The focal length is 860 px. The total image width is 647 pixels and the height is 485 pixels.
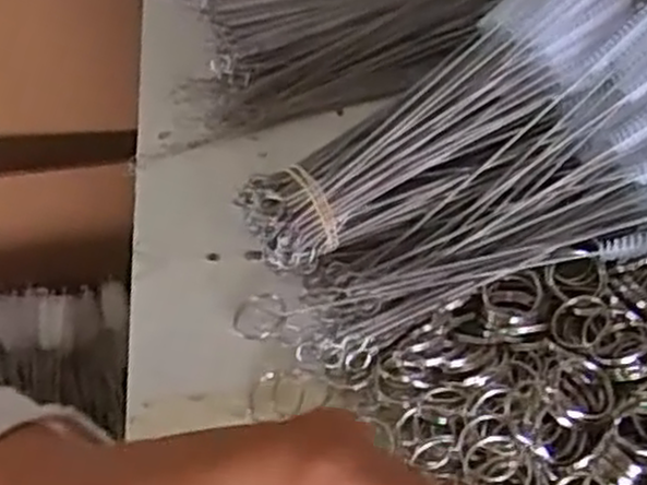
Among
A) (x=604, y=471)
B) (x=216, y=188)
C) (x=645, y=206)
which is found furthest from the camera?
(x=216, y=188)

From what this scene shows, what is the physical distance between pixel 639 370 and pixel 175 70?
11.33 inches

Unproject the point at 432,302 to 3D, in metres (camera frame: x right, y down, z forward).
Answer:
(0.045, 0.024, 0.349)

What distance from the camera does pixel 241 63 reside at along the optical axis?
461 mm

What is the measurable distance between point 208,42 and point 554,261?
22.7 cm

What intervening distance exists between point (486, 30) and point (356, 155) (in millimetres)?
92

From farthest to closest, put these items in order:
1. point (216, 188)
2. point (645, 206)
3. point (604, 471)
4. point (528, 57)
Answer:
point (216, 188) > point (528, 57) > point (645, 206) > point (604, 471)

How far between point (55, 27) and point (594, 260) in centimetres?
54.8

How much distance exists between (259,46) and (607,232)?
212 mm

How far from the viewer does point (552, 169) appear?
1.225ft

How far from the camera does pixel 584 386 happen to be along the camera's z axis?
32.3cm

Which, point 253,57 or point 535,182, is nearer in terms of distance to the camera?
point 535,182

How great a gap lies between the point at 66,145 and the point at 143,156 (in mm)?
431

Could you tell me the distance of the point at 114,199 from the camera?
32.17 inches

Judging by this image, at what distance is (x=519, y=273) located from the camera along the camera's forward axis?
0.354 metres

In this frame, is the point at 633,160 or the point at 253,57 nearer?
the point at 633,160

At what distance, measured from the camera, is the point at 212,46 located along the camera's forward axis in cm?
46.5

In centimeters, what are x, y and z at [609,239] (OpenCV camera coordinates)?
(11.7, -0.1, 34.5)

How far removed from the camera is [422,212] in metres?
0.385

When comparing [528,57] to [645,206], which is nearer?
[645,206]

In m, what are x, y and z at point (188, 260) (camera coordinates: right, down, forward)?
(-0.063, 0.009, 0.410)

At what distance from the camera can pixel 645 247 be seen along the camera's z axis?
340 mm

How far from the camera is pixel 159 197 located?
431mm
